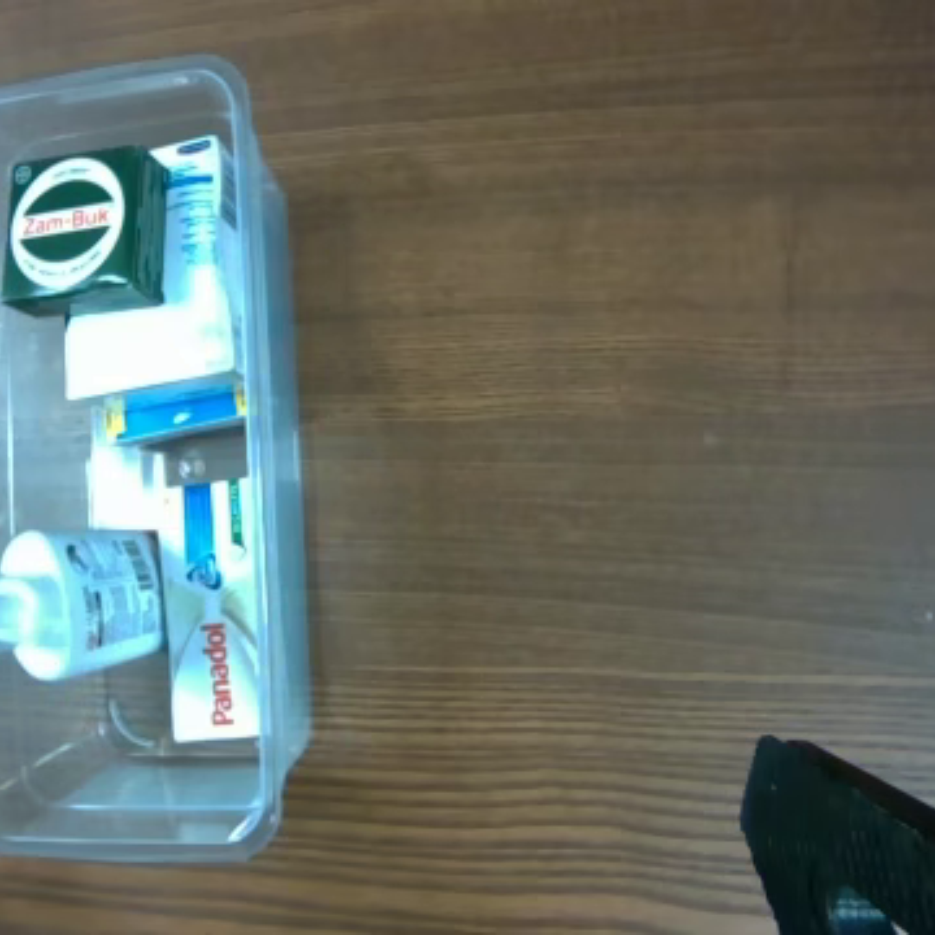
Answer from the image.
| the green Zam-Buk box at column 87, row 209 - width | 0.07 meters |
| camera-to-green Zam-Buk box at column 87, row 209 distance | 0.34 meters |
